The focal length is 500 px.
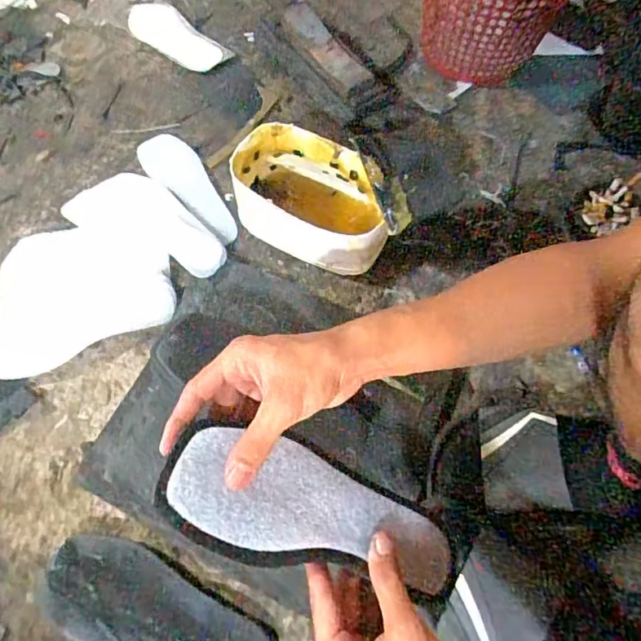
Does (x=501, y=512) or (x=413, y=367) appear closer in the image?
(x=413, y=367)

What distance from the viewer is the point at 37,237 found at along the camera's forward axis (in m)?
0.622

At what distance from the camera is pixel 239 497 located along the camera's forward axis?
13.95 inches

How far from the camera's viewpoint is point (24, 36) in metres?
0.787

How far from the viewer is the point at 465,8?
67.1 cm

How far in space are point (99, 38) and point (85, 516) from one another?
73.1 centimetres

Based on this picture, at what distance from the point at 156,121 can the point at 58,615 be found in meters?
0.616

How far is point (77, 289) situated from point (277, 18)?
0.523 metres

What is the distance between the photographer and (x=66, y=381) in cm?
60.6

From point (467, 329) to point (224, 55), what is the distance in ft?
2.103

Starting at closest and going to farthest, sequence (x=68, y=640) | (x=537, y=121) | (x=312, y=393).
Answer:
(x=312, y=393) < (x=68, y=640) < (x=537, y=121)

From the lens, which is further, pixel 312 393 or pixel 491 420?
pixel 491 420

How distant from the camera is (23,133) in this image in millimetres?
712

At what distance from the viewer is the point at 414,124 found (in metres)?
0.737

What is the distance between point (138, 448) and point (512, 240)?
523mm

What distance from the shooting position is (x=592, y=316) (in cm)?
41.0

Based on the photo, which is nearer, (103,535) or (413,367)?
(413,367)

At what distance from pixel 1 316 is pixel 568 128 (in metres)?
0.818

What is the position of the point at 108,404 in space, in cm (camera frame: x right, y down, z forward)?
(-24.9, 9.3, 60.1)

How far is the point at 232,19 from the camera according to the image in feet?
2.592

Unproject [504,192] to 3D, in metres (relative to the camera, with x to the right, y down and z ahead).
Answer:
(0.258, -0.184, 0.700)

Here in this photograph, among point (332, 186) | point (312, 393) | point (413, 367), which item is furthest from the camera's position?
point (332, 186)

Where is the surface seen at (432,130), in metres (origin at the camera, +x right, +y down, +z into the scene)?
(0.170, -0.291, 0.737)
